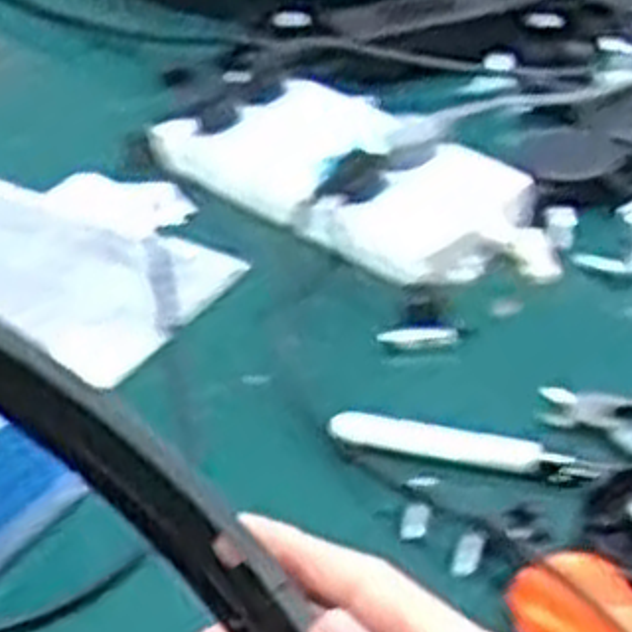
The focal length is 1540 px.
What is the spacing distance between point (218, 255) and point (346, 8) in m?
0.281

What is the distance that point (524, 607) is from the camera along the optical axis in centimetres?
64.3

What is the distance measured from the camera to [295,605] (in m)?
0.412

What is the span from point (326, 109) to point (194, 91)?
0.281 feet

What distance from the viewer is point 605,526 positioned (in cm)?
70.5

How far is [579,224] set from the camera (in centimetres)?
91.6

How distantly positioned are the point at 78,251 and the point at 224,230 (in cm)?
8.8

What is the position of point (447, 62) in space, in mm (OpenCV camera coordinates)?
(94, -179, 1108)

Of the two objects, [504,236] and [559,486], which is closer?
[559,486]

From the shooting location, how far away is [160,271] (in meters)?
0.926

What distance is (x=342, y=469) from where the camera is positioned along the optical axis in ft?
2.511

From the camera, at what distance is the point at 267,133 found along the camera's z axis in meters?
0.983

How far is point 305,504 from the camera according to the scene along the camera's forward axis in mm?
753

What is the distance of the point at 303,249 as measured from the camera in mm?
929

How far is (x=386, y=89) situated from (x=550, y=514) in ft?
1.602

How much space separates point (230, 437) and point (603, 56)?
0.469 meters

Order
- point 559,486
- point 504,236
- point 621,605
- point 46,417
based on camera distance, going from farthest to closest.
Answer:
point 504,236
point 559,486
point 621,605
point 46,417

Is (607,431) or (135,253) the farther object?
(135,253)

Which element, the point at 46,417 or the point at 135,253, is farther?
the point at 135,253

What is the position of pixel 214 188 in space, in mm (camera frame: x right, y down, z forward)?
(-61, -77, 964)

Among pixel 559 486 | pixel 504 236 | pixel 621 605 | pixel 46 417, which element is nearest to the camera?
pixel 46 417

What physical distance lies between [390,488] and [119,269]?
10.13 inches

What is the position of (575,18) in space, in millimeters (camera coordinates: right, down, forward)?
(185, -211, 1108)
